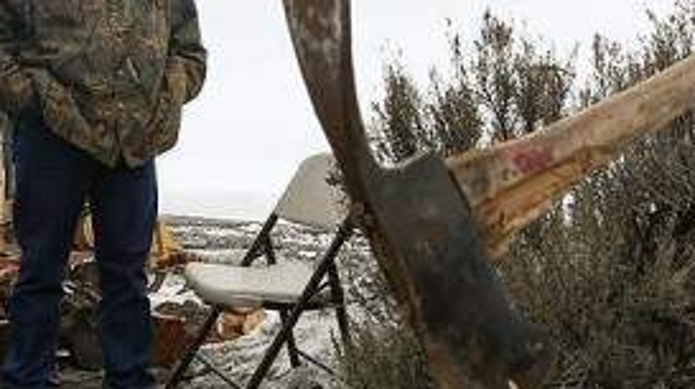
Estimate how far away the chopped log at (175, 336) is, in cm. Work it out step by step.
Edges: (169, 310), (169, 368)
True size ≈ 32.2 cm
Size in the image = 368 - 310 = 58 px
Focal length ≈ 1060 px
Distance from the camera = focal length * true size / size in the image = 1060 * 32.2 / 58 = 588.5 cm
